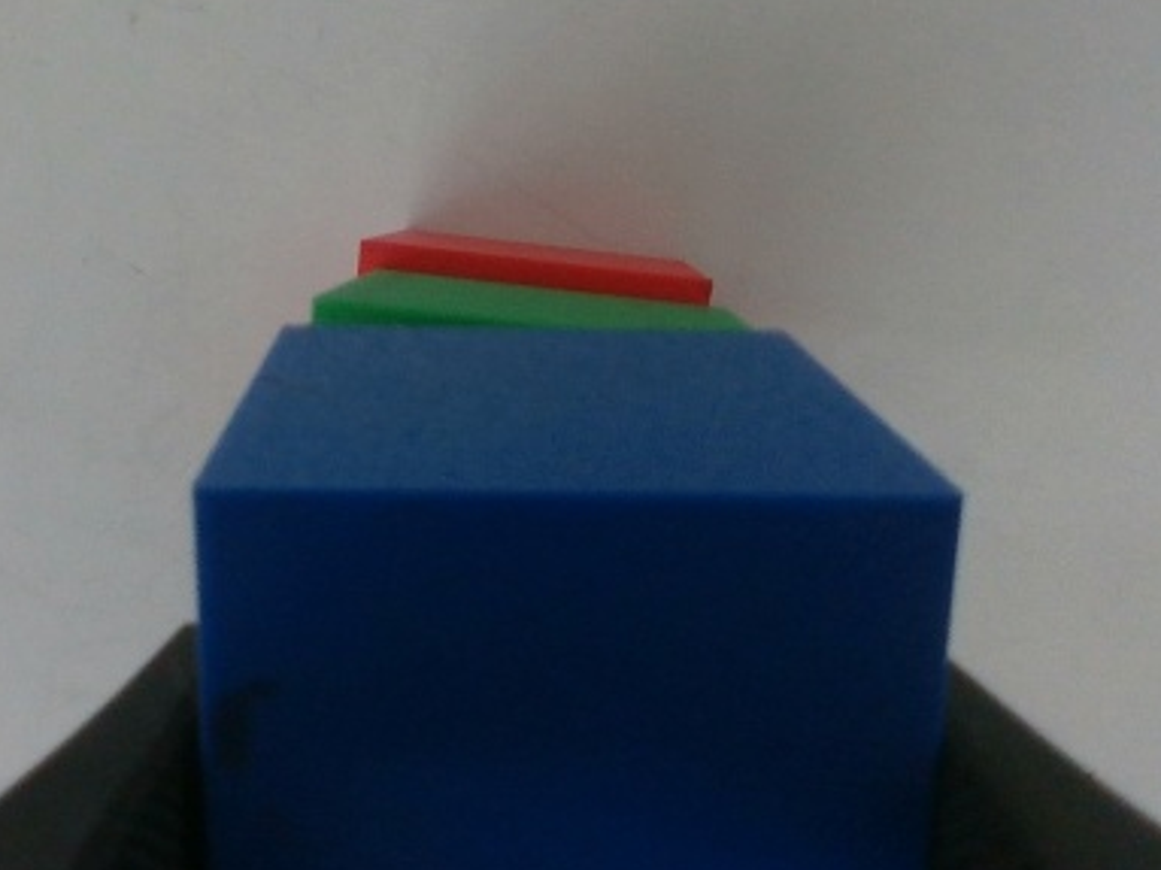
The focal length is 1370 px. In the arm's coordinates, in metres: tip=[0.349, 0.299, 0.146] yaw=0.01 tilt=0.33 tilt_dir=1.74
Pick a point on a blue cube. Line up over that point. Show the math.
Blue cube: at (568, 613)
Going straight down, the gripper lands at: (534, 743)
Offset right in the picture ≈ 0.002 m
Offset up in the picture ≈ 0.017 m
Picture right, in the arm's axes = (cos(yaw), sin(yaw)) = (cos(0.01), sin(0.01)) = (1.000, 0.010)
Picture up, in the arm's axes = (-sin(yaw), cos(yaw)) = (-0.010, 1.000)
Move = offset right × picture right + offset up × picture up = 0.002 × (1.000, 0.010) + 0.017 × (-0.010, 1.000) = (0.002, 0.017) m
Goal = tip + move = (0.349, 0.299) + (0.002, 0.017) = (0.351, 0.316) m
Length of the move = √(0.002² + 0.017²) = 0.017 m
Already lined up (within 0.02 m)? 0.017 < 0.02, so yes
